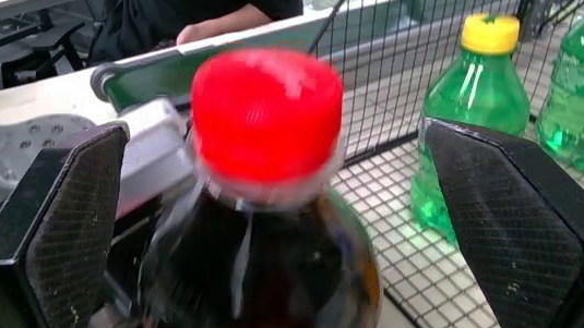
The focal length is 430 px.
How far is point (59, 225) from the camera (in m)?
0.065
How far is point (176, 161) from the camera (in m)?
0.137
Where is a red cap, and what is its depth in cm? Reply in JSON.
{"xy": [265, 105], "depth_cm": 7.2}
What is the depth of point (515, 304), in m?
0.070
